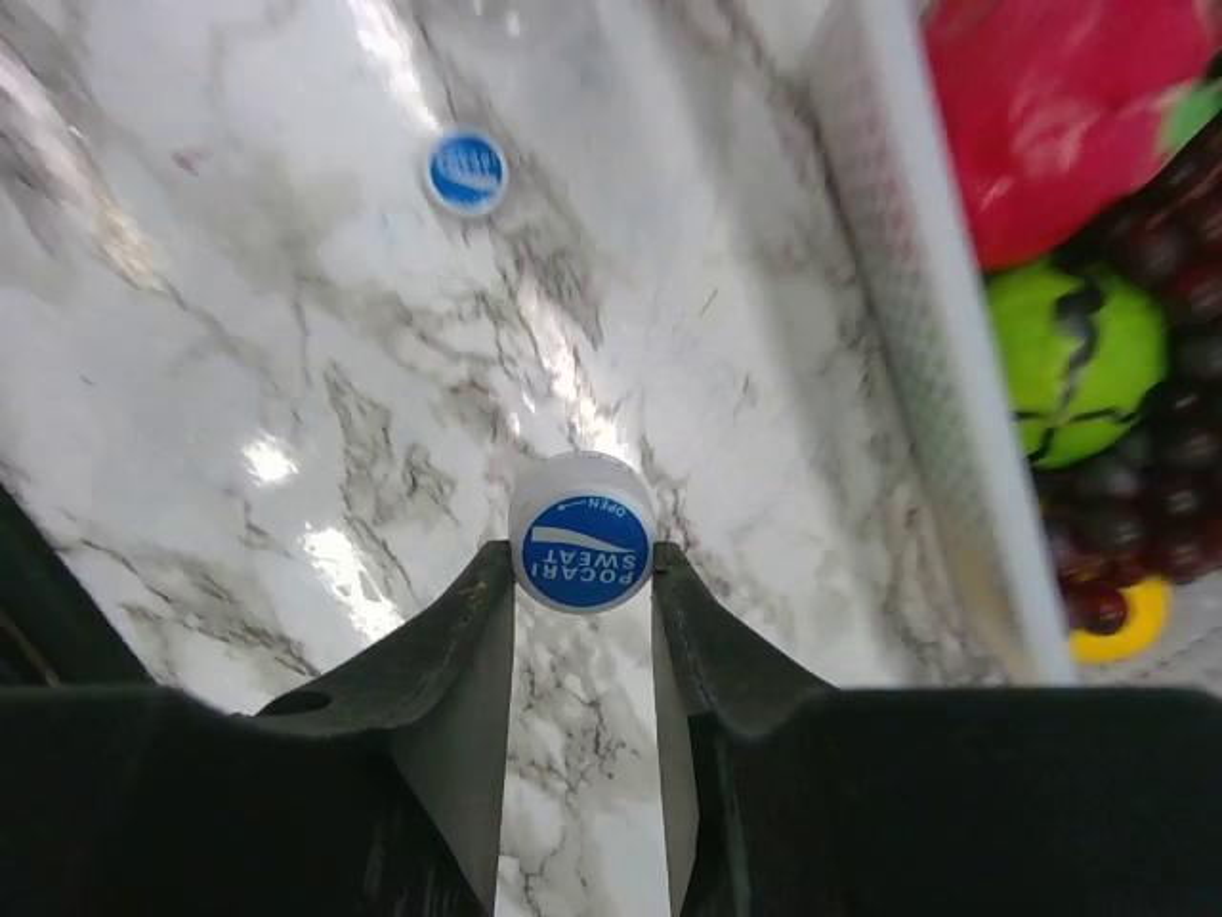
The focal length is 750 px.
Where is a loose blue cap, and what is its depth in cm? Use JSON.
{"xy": [466, 169], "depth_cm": 25.6}
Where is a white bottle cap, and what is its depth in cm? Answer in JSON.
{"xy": [583, 535], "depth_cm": 14.0}
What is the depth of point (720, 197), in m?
0.295
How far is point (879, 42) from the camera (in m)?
0.191
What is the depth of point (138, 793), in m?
0.035
